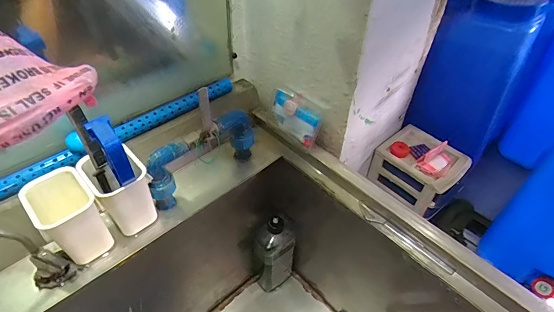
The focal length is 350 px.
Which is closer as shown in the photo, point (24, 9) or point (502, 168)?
point (24, 9)

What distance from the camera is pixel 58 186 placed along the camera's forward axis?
479mm

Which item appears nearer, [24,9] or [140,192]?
[140,192]

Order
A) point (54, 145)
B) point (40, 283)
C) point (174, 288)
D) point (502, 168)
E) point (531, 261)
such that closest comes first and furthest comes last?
point (40, 283), point (54, 145), point (531, 261), point (174, 288), point (502, 168)

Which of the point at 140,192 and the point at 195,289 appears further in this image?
the point at 195,289

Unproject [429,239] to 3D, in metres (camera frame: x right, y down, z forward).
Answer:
(0.224, 0.122, 0.508)

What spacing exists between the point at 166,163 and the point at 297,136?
237 millimetres

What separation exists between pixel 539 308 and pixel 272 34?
0.550 metres

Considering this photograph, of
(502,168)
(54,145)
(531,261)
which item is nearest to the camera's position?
(54,145)

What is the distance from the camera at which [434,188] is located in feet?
2.249

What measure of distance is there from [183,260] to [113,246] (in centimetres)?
33.8

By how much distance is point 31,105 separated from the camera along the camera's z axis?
12.5 cm

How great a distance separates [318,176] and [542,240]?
39.3 centimetres

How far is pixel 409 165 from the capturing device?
721 mm

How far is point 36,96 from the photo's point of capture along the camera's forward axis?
0.127 m

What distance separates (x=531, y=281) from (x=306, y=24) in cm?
62.6

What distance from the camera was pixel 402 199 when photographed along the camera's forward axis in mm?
772

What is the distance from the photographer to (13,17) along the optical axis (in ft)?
2.724

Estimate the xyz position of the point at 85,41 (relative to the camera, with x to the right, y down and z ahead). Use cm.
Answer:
(-55.3, -33.2, 100.1)

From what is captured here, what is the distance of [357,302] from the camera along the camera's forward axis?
810 mm

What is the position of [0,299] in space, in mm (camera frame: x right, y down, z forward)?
(-370, 191, 464)

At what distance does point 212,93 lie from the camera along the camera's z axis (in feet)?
2.133

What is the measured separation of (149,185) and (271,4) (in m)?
0.348
